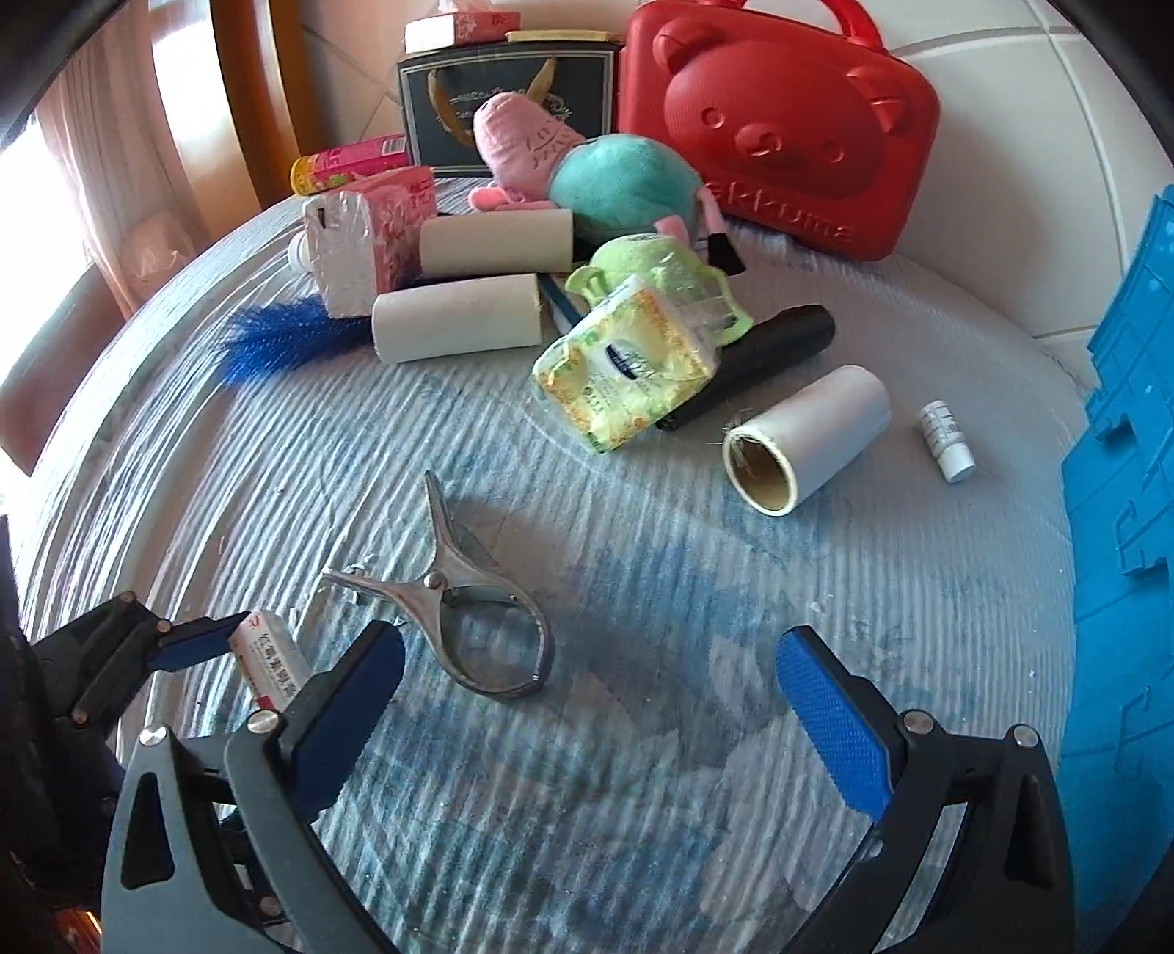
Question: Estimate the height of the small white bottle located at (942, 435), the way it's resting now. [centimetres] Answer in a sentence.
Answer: Its top is 2.7 cm up.

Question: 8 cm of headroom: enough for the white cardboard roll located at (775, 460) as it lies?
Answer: Yep.

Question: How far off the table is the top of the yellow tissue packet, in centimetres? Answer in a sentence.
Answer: Its top is 7.3 cm up.

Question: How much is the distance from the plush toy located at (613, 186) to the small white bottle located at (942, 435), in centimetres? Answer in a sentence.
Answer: It comes to 26.5 cm.

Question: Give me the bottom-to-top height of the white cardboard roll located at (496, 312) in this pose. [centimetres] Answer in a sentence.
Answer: Its top is 4.4 cm up.

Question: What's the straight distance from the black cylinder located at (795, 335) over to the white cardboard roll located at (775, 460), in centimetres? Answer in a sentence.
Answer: My estimate is 9.3 cm.

